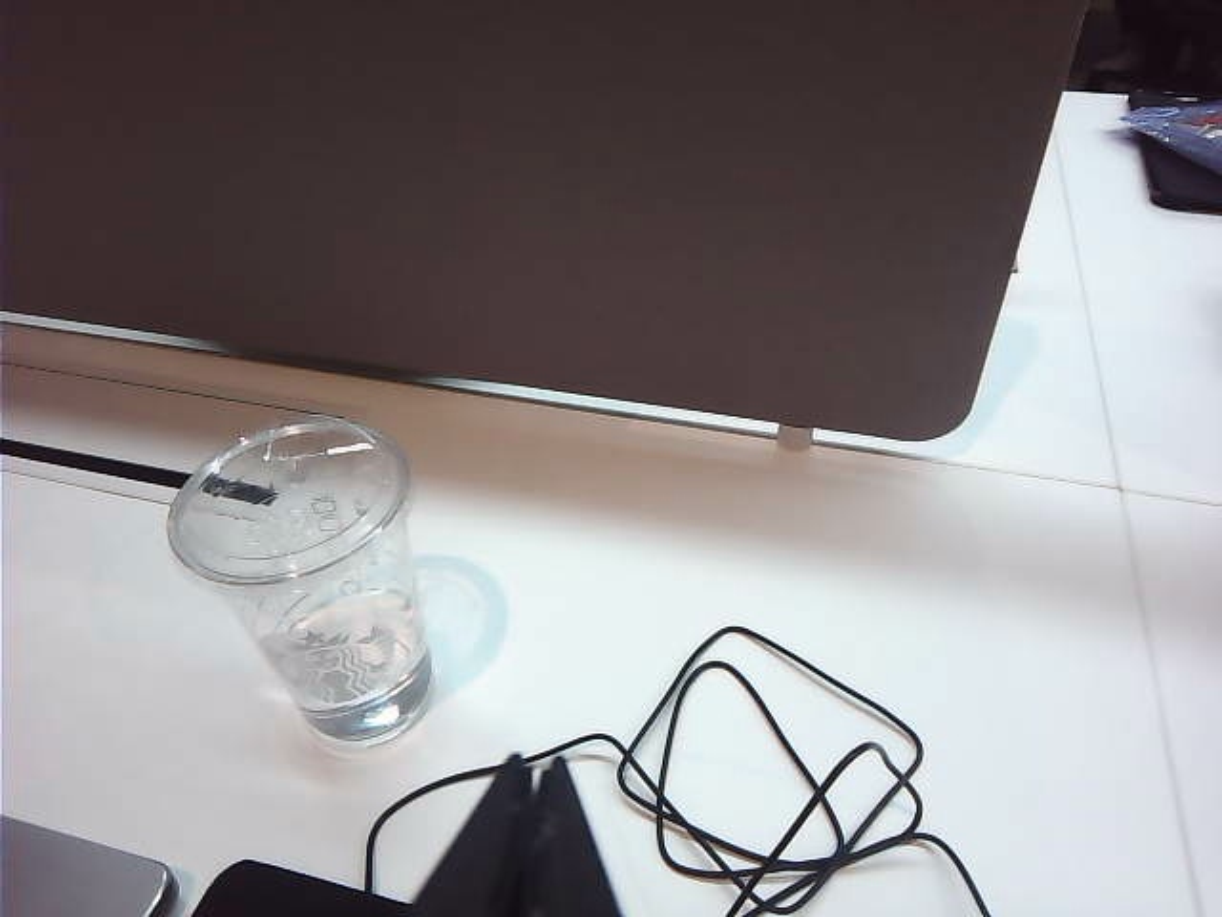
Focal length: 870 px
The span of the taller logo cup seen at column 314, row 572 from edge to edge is 7.9 cm.
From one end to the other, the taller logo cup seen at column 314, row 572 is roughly 15.3 cm.
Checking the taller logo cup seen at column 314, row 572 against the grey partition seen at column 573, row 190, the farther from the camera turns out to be the grey partition.
